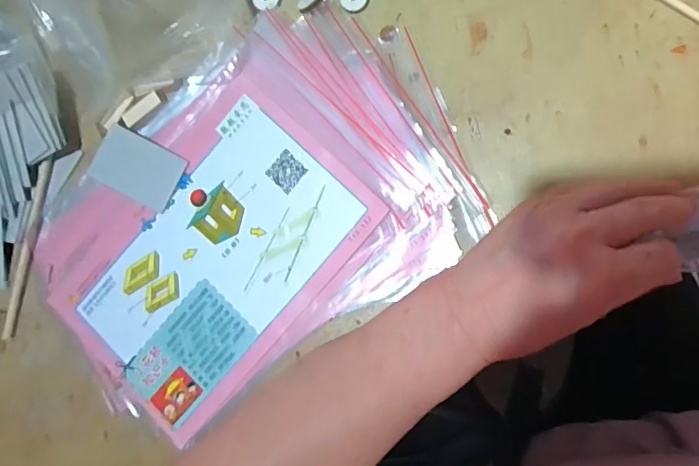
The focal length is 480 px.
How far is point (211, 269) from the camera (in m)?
0.305
